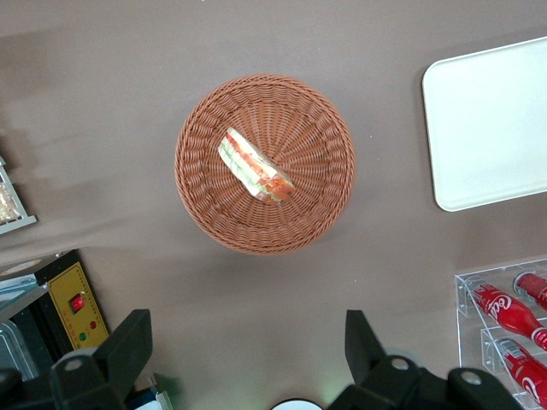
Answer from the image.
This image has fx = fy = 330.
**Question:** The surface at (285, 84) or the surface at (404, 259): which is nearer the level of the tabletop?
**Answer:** The surface at (404, 259)

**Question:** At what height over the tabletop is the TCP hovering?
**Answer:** 0.445 metres

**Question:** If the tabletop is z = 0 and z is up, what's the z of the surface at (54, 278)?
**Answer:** 0.089 metres

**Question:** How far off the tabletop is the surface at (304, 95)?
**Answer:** 0.049 metres

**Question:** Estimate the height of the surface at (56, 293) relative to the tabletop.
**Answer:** 0.099 metres

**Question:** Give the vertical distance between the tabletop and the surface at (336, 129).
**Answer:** 0.051 metres

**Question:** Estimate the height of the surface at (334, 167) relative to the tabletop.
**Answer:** 0.030 metres

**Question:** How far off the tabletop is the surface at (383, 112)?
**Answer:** 0.000 metres

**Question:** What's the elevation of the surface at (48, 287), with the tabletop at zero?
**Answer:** 0.110 metres

